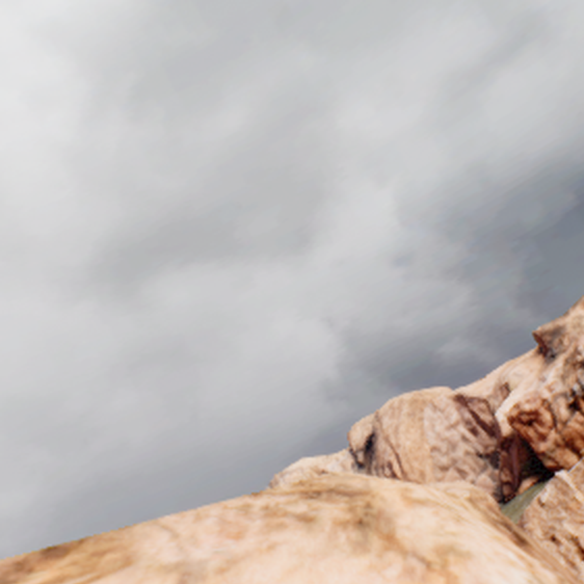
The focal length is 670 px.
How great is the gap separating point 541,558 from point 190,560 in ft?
9.74

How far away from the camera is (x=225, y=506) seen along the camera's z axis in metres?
5.66

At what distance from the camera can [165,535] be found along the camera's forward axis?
5181mm

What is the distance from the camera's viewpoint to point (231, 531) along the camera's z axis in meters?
5.19

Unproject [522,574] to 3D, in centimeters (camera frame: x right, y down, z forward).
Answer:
(174, 211, 485)

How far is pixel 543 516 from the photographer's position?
42.2 m

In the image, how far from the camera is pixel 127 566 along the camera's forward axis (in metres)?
4.76

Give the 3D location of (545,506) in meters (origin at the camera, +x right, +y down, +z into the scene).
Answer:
(16.63, 13.94, 42.18)

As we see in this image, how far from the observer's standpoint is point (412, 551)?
4.97 meters

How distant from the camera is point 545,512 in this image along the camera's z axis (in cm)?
4213

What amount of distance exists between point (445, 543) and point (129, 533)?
2.43 metres

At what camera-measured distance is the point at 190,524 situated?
17.5 feet

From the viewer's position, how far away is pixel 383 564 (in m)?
4.81

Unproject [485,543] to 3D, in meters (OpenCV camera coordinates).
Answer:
(1.55, 1.99, 5.17)
